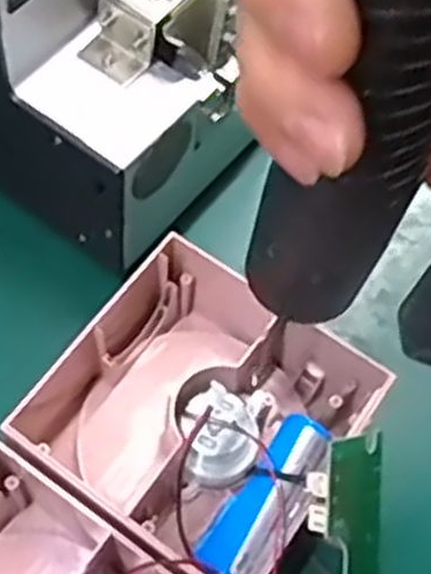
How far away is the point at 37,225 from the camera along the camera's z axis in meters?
0.385

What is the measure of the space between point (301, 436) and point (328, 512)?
40 millimetres

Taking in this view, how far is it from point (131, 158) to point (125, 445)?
0.357 feet

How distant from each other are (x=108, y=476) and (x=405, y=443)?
0.384 ft

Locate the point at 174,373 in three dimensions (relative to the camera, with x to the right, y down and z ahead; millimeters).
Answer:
(-17, 34, 350)

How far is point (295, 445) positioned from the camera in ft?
1.054

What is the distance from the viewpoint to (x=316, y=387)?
1.144 ft

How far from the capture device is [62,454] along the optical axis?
1.087 feet

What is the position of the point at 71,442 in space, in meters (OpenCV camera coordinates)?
(-0.055, 0.059, 0.334)

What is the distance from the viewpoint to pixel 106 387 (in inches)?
13.64

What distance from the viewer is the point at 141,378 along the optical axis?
0.349 metres

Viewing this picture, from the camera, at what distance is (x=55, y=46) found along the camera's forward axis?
325mm

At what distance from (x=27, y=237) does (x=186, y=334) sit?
0.286 ft

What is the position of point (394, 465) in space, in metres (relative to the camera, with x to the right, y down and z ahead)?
(0.070, 0.070, 0.349)

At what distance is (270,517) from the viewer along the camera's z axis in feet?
1.007

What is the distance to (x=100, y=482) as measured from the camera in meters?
0.325

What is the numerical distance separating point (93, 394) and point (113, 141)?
100 mm
